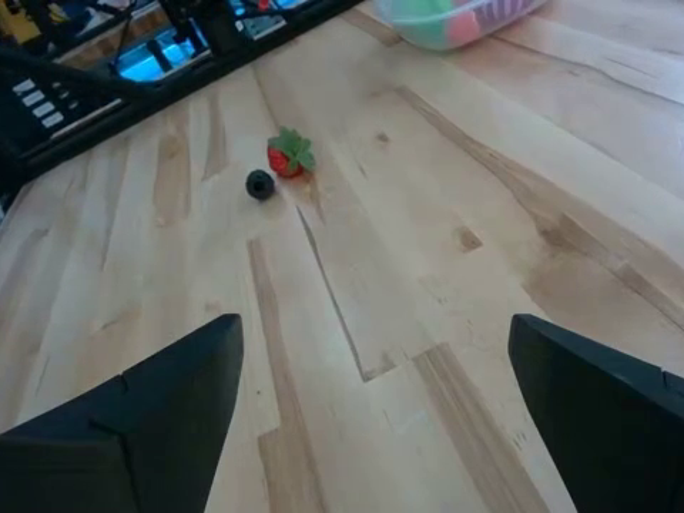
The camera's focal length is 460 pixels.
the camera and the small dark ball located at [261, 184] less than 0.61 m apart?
Yes.
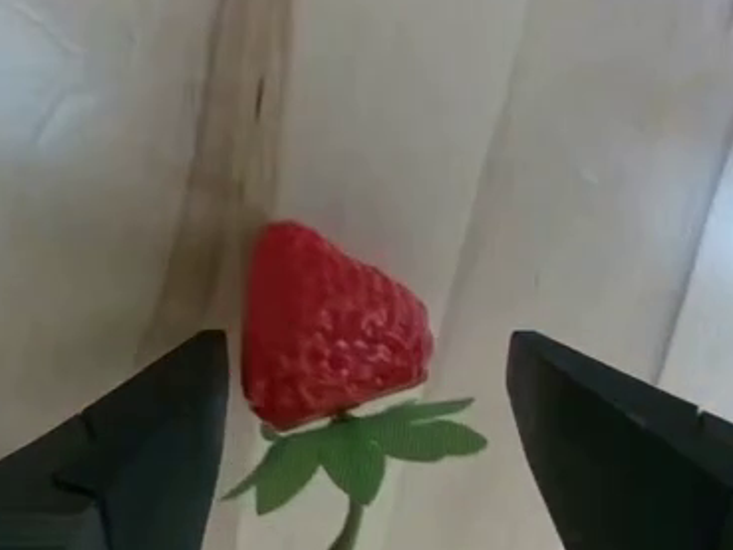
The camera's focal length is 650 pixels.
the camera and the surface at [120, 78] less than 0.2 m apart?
Yes.
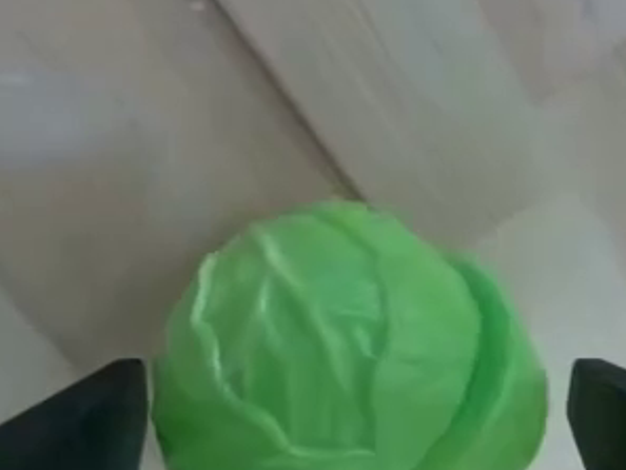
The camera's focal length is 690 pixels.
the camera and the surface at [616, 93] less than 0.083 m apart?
No.
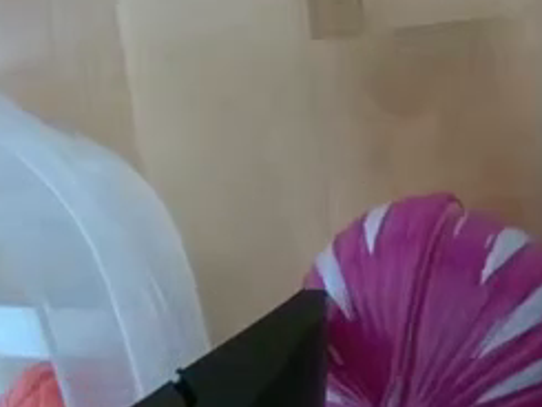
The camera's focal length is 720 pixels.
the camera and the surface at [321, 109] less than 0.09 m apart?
No.
